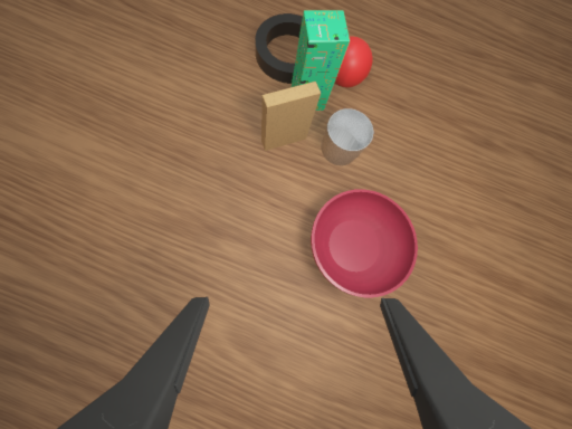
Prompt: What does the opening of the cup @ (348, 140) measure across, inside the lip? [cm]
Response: 5.9

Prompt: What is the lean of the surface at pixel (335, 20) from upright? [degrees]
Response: 90

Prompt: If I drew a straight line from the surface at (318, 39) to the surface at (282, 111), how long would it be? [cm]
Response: 8.4

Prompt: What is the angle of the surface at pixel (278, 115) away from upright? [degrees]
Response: 0

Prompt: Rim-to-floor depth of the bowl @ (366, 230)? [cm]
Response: 4.0

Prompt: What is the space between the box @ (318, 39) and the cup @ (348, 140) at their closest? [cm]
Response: 3.6

